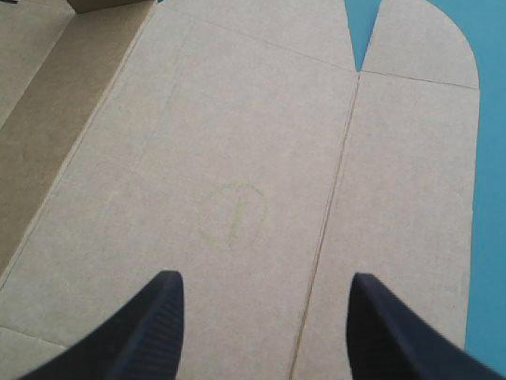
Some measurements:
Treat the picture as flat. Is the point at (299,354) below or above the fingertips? Below
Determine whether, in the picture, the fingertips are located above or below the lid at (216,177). Below
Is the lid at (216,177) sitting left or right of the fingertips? Left
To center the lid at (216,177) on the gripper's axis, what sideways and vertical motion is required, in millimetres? Left: 36 mm, down: 46 mm
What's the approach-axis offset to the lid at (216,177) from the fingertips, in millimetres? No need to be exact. ~225 mm
